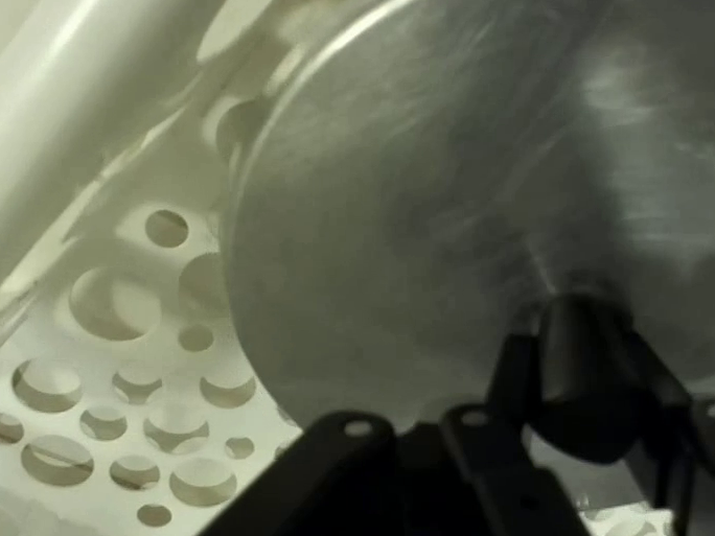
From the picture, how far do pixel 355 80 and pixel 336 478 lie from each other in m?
0.07

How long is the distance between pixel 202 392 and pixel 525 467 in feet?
0.66

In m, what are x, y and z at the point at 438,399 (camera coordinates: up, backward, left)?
(-0.032, -0.184, -0.020)

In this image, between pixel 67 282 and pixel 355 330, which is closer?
pixel 355 330

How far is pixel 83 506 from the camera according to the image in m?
0.31

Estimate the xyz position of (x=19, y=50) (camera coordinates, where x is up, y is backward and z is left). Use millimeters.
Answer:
(35, -130, 54)

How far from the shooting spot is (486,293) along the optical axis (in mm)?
164

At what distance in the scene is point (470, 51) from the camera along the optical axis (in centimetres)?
13.4

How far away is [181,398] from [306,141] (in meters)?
0.17

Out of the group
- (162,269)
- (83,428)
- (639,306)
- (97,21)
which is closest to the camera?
(97,21)

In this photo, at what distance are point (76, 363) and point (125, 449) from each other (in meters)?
0.04

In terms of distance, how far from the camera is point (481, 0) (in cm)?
12.8

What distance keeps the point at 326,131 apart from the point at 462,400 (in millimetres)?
75

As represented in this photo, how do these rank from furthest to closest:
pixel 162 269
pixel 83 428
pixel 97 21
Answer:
pixel 83 428 → pixel 162 269 → pixel 97 21

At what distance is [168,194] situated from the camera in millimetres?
250

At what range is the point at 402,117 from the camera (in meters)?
0.14

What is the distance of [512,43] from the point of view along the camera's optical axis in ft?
0.43

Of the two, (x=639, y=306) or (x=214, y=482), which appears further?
(x=214, y=482)

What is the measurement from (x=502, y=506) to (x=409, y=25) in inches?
3.24

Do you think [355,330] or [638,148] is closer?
[638,148]

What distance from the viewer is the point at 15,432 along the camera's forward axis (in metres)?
0.30

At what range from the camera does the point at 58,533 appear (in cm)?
30.8

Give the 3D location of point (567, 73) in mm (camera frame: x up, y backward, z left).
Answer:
(34, -134, -37)
